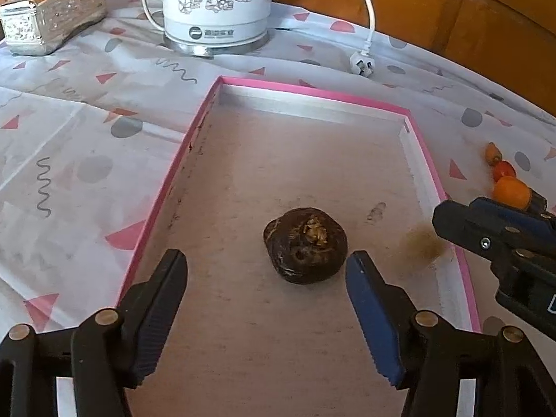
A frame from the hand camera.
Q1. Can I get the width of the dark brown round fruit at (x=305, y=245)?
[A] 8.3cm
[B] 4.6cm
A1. [B] 4.6cm

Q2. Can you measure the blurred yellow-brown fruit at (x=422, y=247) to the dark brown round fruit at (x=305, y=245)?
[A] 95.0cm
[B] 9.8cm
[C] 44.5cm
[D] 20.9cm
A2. [B] 9.8cm

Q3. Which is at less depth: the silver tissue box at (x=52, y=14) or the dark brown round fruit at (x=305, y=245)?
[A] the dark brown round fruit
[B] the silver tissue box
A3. [A] the dark brown round fruit

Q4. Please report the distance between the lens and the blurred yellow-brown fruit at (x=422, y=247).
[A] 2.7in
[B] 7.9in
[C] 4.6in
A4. [B] 7.9in

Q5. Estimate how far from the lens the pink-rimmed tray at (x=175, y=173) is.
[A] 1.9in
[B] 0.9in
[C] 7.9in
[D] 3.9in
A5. [C] 7.9in

